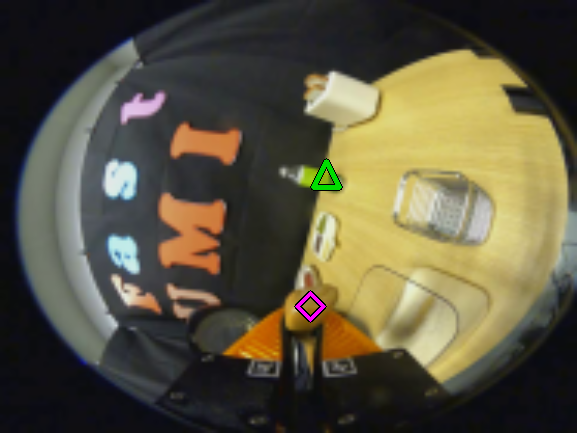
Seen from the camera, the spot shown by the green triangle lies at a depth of 0.536 m.
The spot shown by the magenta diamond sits 0.094 m from the camera.
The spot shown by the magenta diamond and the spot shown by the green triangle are 0.492 m apart.
